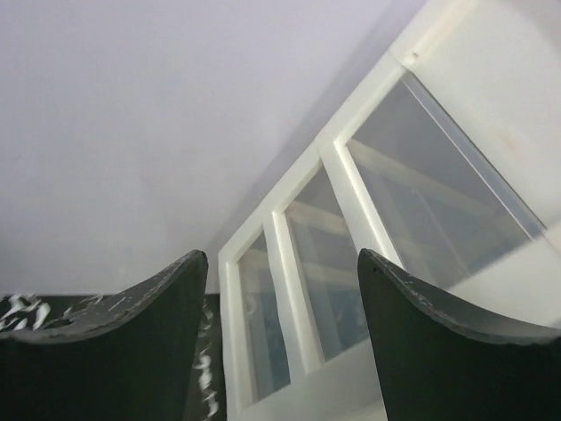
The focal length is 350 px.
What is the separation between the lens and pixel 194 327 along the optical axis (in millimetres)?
129

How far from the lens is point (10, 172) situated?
0.811 ft

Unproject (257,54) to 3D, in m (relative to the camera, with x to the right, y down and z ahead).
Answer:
(-0.014, -0.092, 0.207)

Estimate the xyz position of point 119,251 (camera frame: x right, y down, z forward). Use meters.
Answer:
(-0.147, 0.037, 0.318)

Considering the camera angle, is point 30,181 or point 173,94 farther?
point 30,181

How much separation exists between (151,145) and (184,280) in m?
0.15

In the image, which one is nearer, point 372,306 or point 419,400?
point 419,400

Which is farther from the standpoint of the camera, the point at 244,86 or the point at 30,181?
the point at 30,181

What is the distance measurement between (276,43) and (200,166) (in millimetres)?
104

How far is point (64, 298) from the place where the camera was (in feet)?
1.16

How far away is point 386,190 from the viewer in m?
0.21

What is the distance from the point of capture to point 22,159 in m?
0.24

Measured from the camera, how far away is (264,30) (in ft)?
0.65

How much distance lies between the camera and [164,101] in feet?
0.73

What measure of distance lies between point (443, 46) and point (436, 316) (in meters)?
0.17

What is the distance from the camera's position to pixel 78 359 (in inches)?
2.29

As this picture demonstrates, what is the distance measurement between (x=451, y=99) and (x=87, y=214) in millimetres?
274
